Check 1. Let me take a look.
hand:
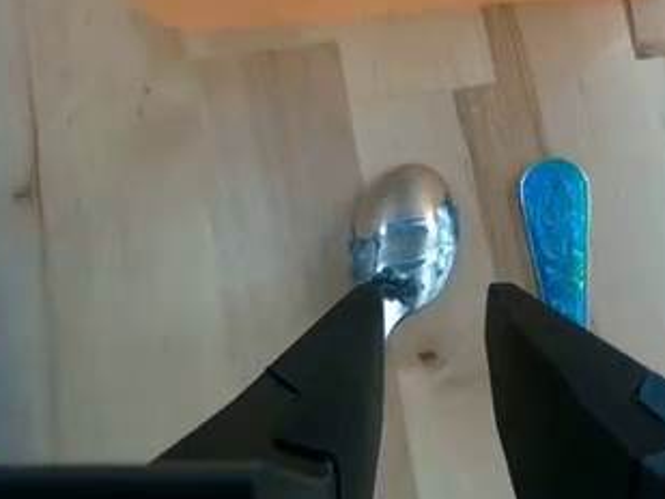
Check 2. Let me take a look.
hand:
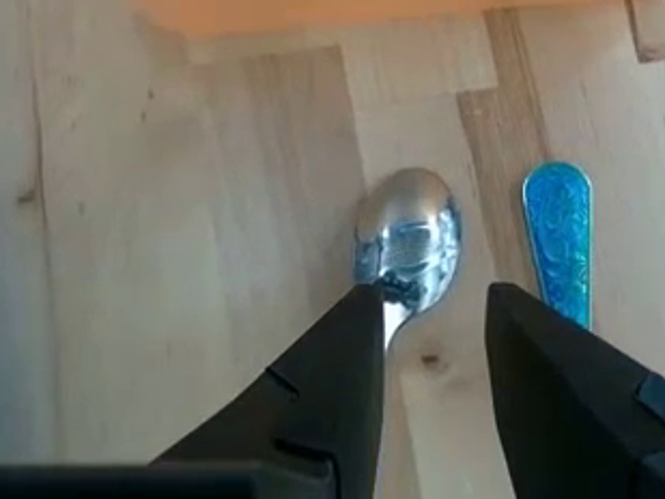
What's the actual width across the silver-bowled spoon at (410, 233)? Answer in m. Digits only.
0.033
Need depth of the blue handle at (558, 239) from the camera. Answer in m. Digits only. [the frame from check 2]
0.199
